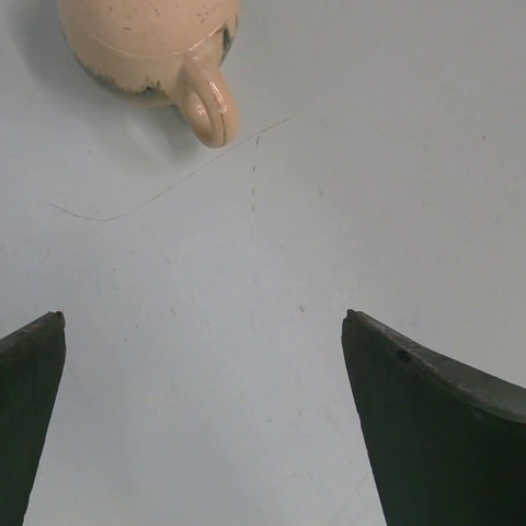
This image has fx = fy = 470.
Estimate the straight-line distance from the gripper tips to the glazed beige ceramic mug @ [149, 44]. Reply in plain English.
The Euclidean distance from the gripper fingertips to the glazed beige ceramic mug @ [149, 44] is 6 inches.
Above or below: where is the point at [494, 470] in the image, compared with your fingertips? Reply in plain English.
The point at [494, 470] appears below the fingertips in the image.
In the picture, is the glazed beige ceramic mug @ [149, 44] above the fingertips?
Yes.
